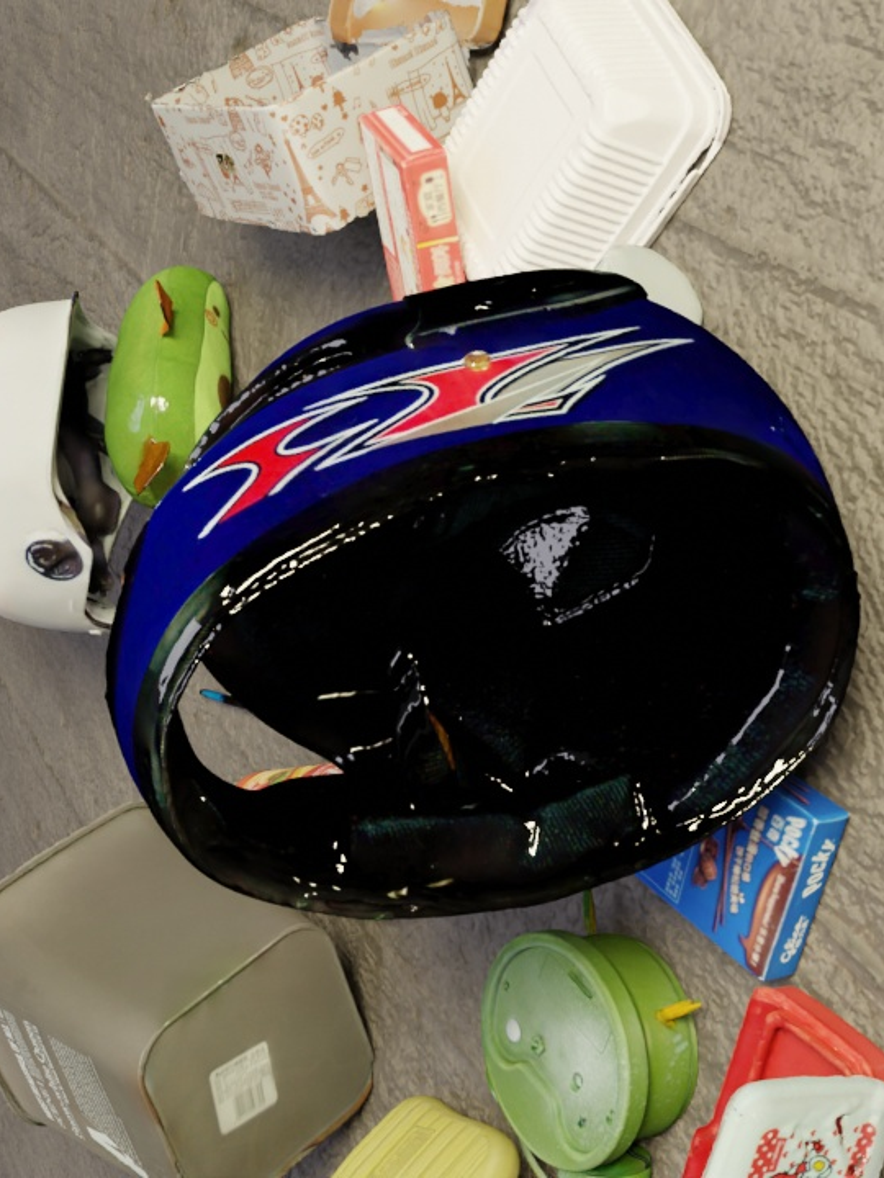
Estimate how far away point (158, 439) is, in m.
1.03
